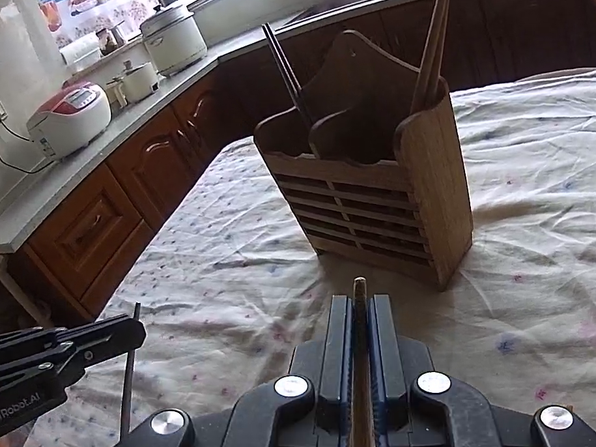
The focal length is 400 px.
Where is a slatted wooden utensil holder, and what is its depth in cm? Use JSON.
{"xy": [398, 212], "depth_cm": 27.4}
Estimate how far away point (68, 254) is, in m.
0.888
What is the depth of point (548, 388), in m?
0.206
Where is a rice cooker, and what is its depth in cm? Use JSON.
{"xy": [77, 113], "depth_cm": 107.4}
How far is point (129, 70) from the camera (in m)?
1.371
